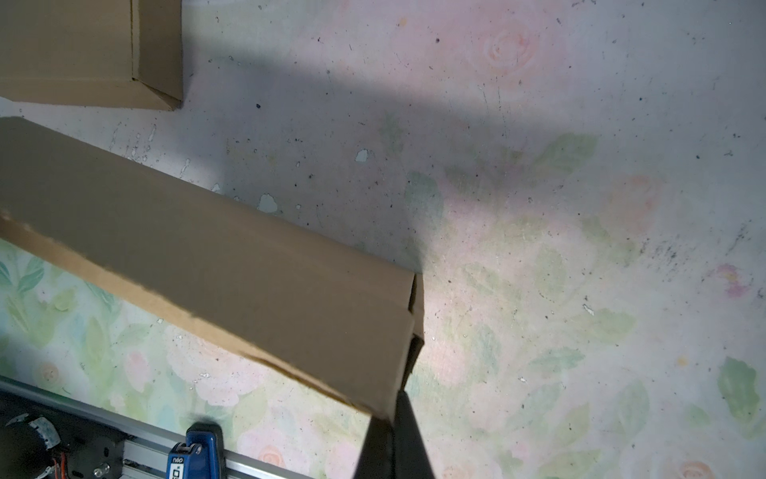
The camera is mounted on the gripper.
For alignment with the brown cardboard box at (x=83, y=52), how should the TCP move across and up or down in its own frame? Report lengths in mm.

left: 247 mm, up: 124 mm

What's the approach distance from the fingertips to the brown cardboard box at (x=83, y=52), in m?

0.208 m

